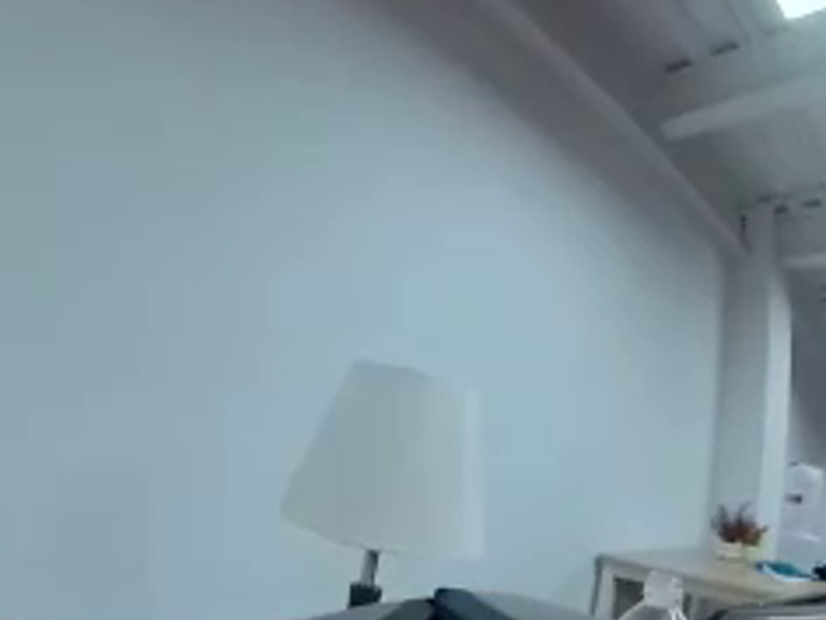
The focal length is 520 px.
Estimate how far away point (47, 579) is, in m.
0.821
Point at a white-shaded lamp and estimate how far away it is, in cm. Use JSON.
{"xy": [390, 474], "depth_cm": 45.6}
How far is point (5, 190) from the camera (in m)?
0.846
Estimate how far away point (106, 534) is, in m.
0.910
